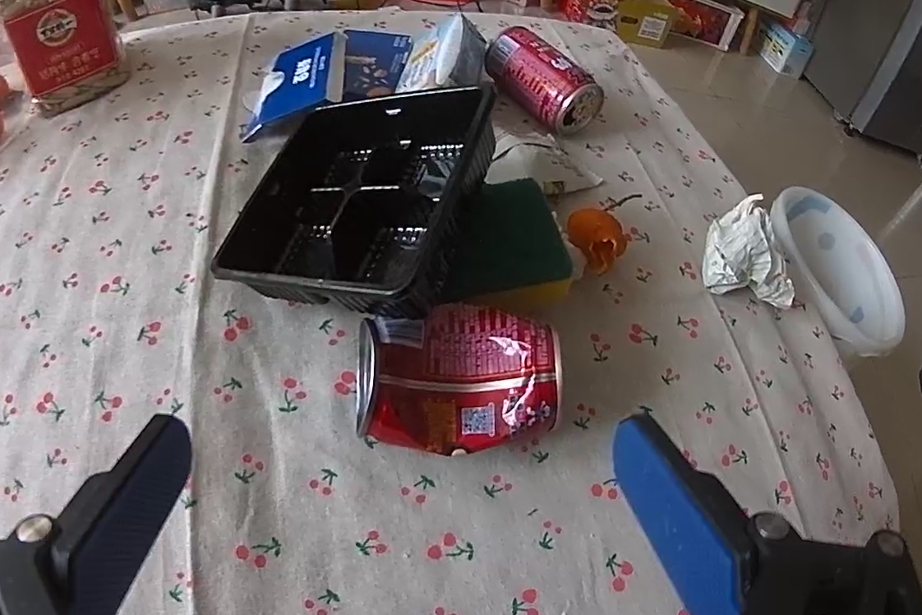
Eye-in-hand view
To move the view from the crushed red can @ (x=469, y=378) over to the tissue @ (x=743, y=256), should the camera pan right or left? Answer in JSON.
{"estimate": "right"}
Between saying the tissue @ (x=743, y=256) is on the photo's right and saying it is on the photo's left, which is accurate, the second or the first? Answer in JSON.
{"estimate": "the first"}
